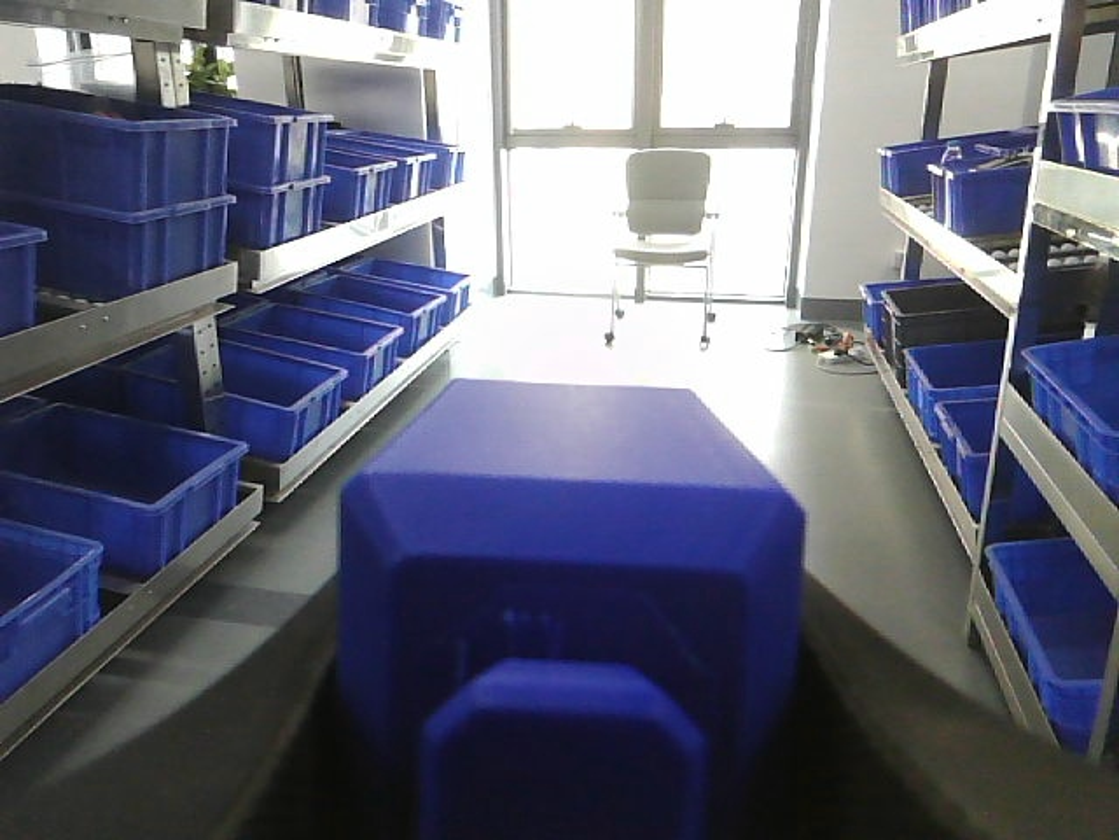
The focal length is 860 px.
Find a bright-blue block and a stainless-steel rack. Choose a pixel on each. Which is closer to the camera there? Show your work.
Bright-blue block: at (584, 524), depth ≈ 7.9 cm
Stainless-steel rack: at (1074, 202), depth ≈ 131.4 cm
Depths: 7.9 < 131.4
Closer to the camera: bright-blue block
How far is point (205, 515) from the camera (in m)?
1.829
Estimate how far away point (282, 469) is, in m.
2.180
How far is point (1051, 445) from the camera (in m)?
1.385
